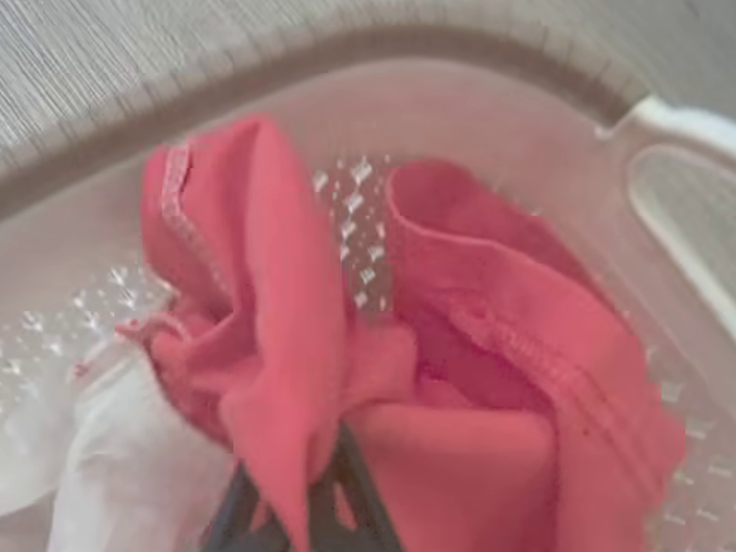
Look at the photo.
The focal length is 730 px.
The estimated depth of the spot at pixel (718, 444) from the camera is 0.196 m.
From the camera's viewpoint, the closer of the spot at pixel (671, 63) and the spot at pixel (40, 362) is the spot at pixel (40, 362).
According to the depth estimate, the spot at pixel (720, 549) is 0.204 m from the camera.
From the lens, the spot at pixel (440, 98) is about 0.186 m away.
